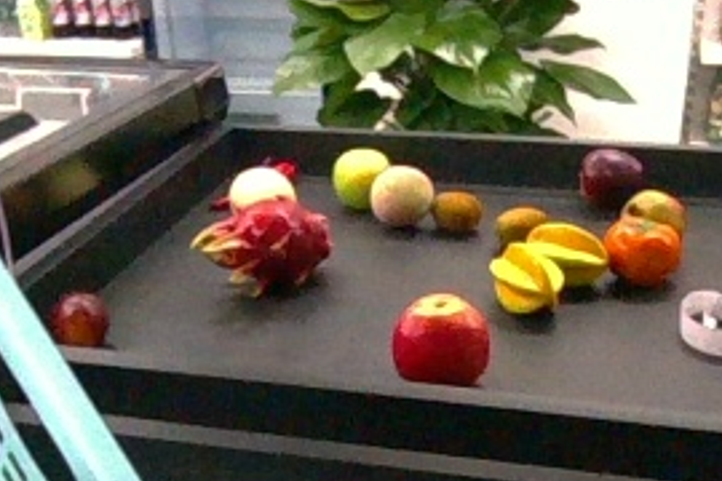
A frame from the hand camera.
width across the dragon fruit at [271, 241] (meters): 0.10
farther one between the dragon fruit at [271, 241] and the red apple at [442, 346]: dragon fruit
point-to-point distance the red fruit at [608, 175]–the dragon fruit at [271, 241] (meters): 0.50
the red fruit at [608, 175] z distance from camera (meters): 1.45
